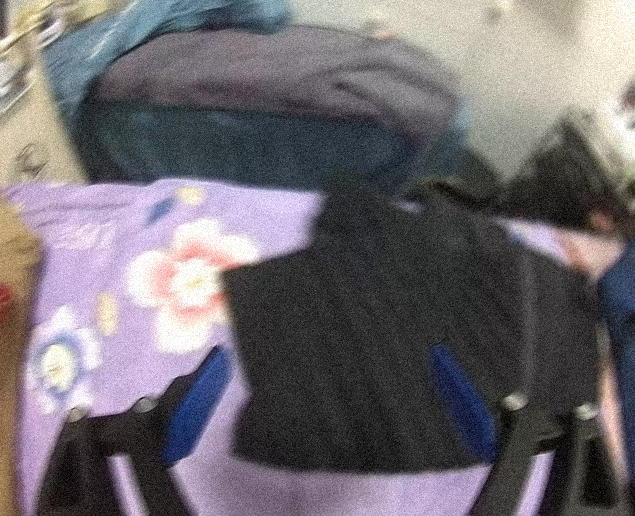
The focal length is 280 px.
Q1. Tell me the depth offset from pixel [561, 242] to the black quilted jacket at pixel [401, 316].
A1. -15.6 cm

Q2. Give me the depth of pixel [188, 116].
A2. 67.7 cm

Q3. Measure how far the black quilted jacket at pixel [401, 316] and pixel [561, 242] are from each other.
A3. 46.6 cm

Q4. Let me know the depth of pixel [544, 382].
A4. 20.7 cm

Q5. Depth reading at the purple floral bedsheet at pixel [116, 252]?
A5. 29.6 cm

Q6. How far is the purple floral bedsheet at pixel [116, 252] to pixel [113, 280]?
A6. 3.9 cm

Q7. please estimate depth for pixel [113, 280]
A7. 28.1 cm

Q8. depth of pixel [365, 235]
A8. 29.8 cm

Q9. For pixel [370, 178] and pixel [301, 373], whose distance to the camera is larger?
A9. pixel [370, 178]

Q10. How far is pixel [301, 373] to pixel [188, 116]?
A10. 76.8 cm

